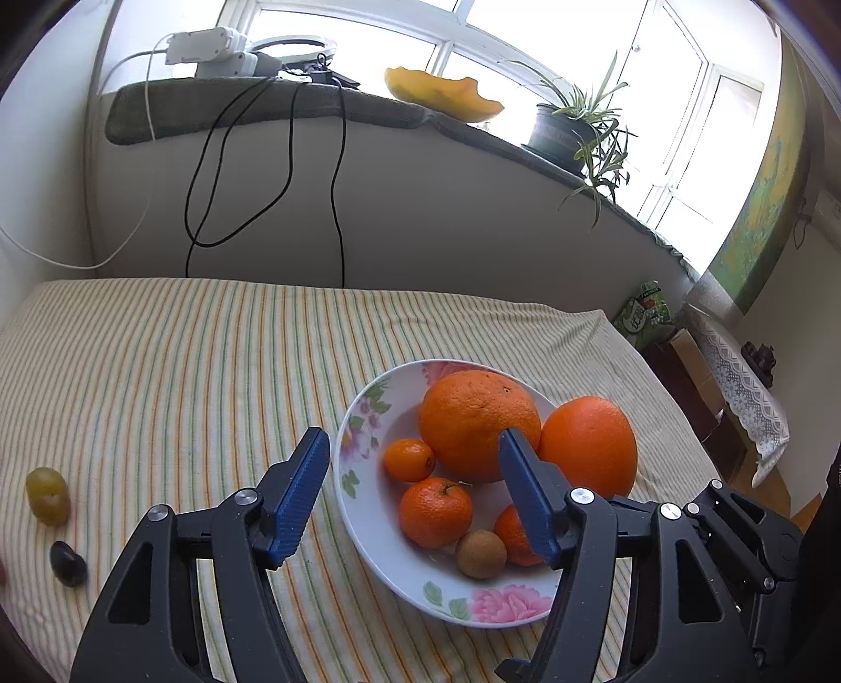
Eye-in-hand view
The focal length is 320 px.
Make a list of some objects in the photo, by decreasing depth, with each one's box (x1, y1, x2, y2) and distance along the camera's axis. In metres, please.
green snack bag: [613, 281, 674, 351]; 0.706 m
potted spider plant: [516, 53, 633, 229]; 0.376 m
white floral plate: [333, 359, 560, 628]; 0.188 m
orange fruit: [418, 370, 541, 483]; 0.159 m
orange fruit: [383, 438, 435, 482]; 0.159 m
orange fruit: [537, 396, 638, 499]; 0.147 m
orange fruit: [494, 504, 543, 566]; 0.145 m
orange fruit: [398, 478, 473, 549]; 0.136 m
small brown round fruit: [455, 530, 507, 579]; 0.129 m

